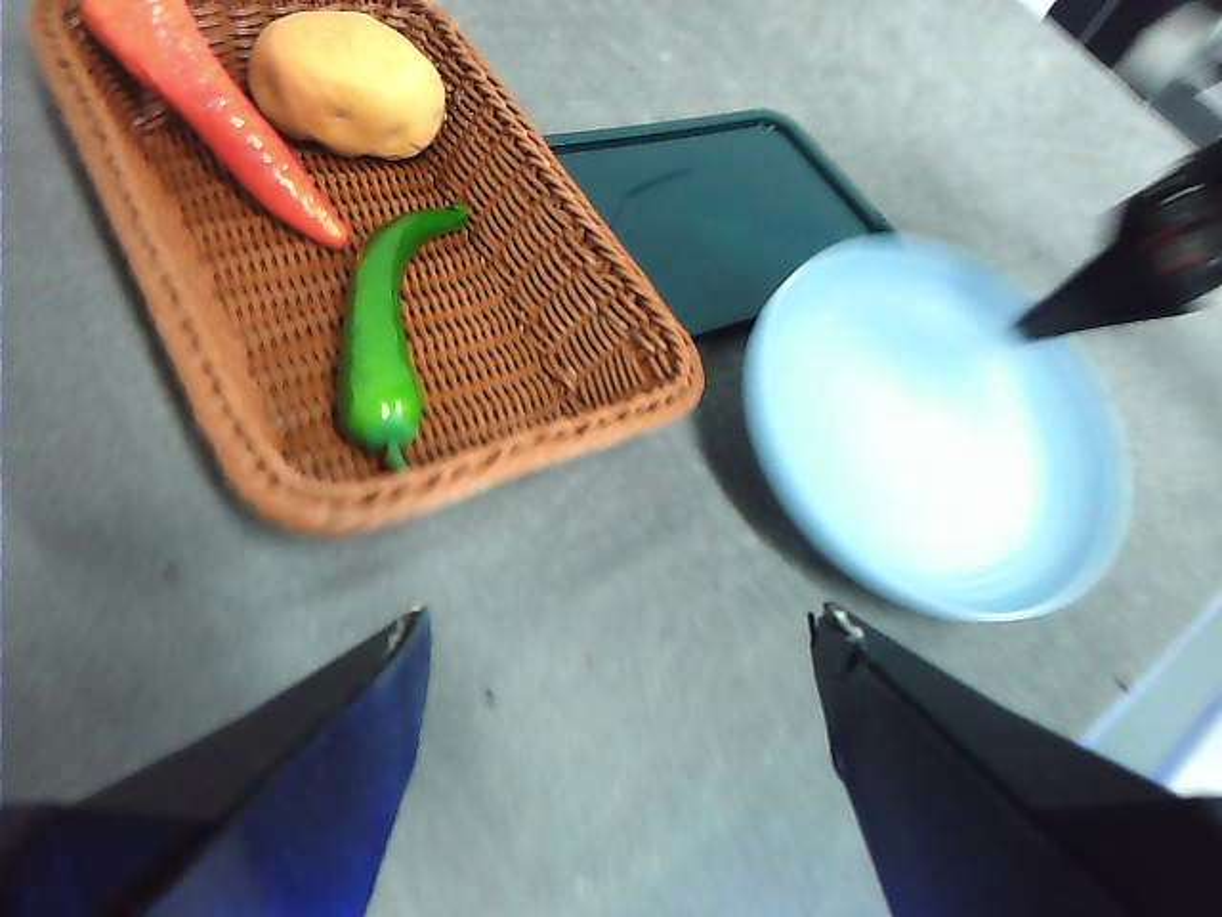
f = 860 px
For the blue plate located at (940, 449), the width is 19.7 cm.
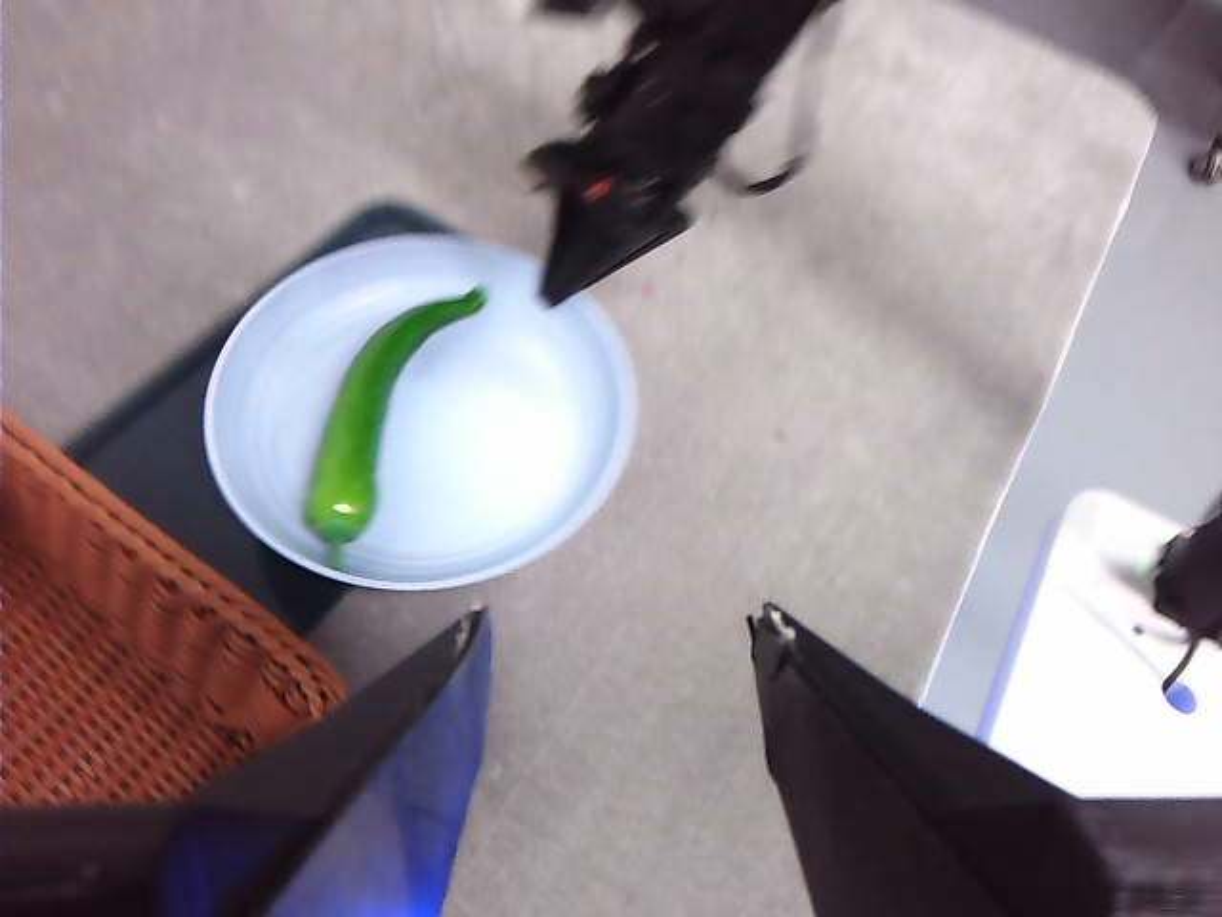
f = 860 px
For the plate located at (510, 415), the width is 21.7 cm.
